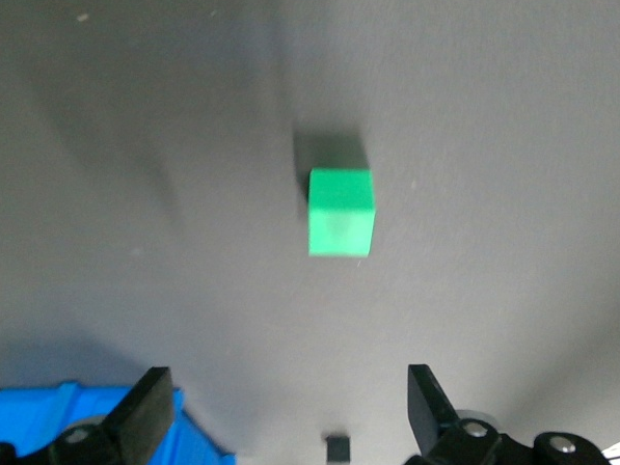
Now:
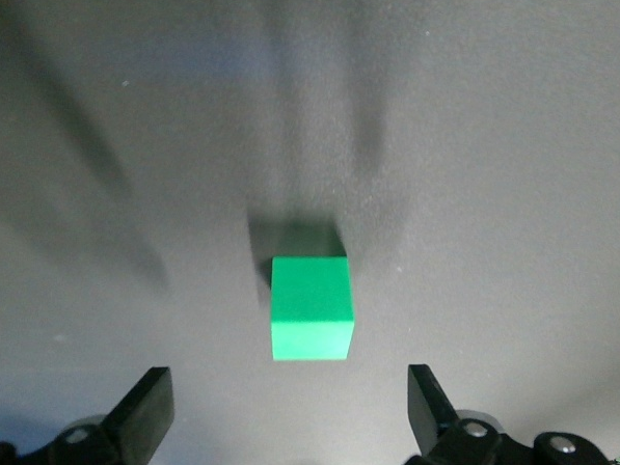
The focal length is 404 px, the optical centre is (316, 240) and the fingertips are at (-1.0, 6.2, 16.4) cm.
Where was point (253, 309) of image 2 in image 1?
[293, 221]
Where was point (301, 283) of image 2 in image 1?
[333, 185]
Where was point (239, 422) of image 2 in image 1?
[274, 359]
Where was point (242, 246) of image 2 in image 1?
[287, 159]
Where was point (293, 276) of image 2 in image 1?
[327, 181]
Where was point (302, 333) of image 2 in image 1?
[333, 220]
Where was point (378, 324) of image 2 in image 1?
[396, 246]
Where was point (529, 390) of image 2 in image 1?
[536, 332]
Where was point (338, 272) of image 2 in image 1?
[362, 180]
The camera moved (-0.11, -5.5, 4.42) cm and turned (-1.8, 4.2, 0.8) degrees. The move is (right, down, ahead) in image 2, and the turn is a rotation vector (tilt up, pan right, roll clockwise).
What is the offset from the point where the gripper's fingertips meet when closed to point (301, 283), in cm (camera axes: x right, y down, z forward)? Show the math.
Same point in image 1: (333, 185)
Lens distortion: small
With the camera's turn undone = (333, 185) rotated by (1.8, -4.2, -0.8) degrees = (303, 172)
Shift in y = 172 - 283 = -111 px
Pixels from centre = 172 - 240 = -68 px
Depth = (focal length * move down - pixels from centre * move ahead) / shift = (404 * (-5.5) - (-68) * 4.42) / (-111) = (-2222 - (-300.56)) / (-111) = -1921.44 / (-111) = 17.3 cm
Right of the camera = (x - centre x) * depth / focal length = (301 - 316) * 17.3 / 404 = -0.6 cm
Down from the camera = (y - centre y) * depth / focal length = (283 - 240) * 17.3 / 404 = 1.8 cm
Offset = (right, down, depth) - fingertips = (-0.6, 1.8, 17.3) - (-1.0, 6.2, 16.4) = (0.4, -4.4, 0.9) cm
If I closed now, would that point be between the fingertips? no
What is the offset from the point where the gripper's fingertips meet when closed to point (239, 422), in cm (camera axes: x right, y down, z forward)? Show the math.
Same point in image 1: (274, 359)
Lens distortion: small
With the camera's turn undone = (274, 359) rotated by (1.8, -4.2, -0.8) degrees = (246, 347)
Shift in y = 347 - 422 = -75 px
Pixels from centre = 347 - 240 = 107 px
Depth = (focal length * move down - pixels from centre * move ahead) / shift = (404 * (-5.5) - 107 * 4.42) / (-75) = (-2222 - 472.94) / (-75) = -2694.94 / (-75) = 35.9 cm
Right of the camera: about -6.9 cm
Down from the camera: about 16.4 cm
Offset = (right, down, depth) - fingertips = (-6.9, 16.4, 35.9) - (-1.0, 6.2, 16.4) = (-5.9, 10.2, 19.5) cm
If I closed now, would that point be between the fingertips? no
